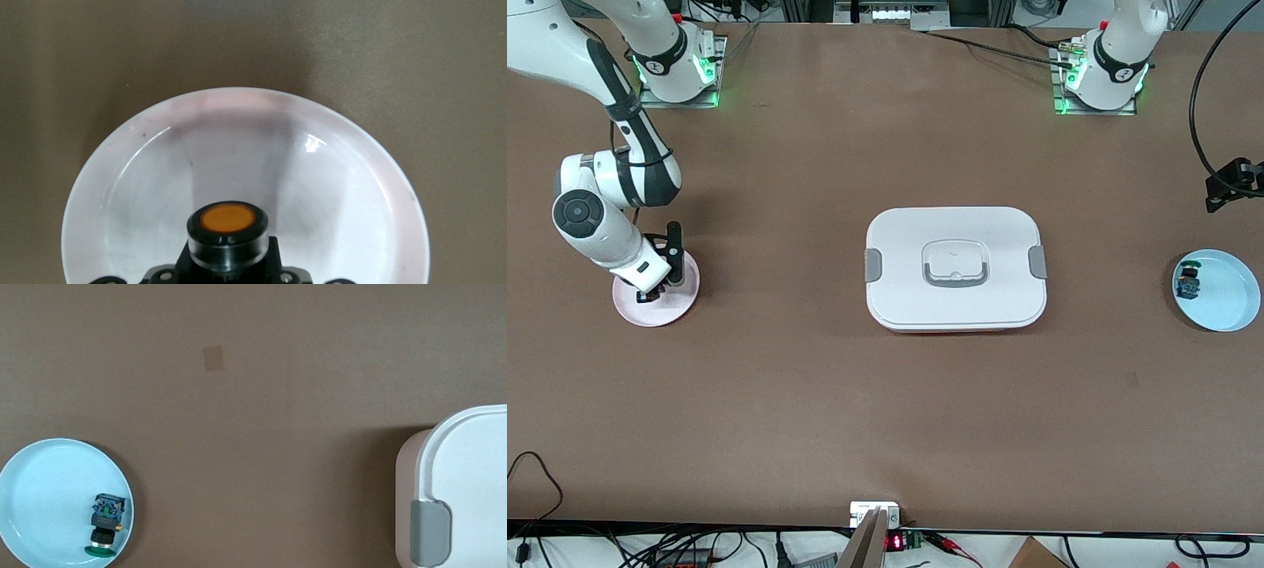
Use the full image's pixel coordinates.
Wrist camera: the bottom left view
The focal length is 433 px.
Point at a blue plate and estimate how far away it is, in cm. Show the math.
Position in the image: (42, 511)
Endpoints: (12, 457), (115, 559)
Span in pixels = √((115 - 12)² + (559 - 457)²) = 145 px
Actual span ≈ 18.6 cm
Distance = focal length × actual span / span in pixels = 433 × 18.6 / 145 = 55.5 cm
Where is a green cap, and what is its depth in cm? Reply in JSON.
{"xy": [103, 524], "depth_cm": 54.8}
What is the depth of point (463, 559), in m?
0.416
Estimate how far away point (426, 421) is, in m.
0.550
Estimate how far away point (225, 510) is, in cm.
57.2
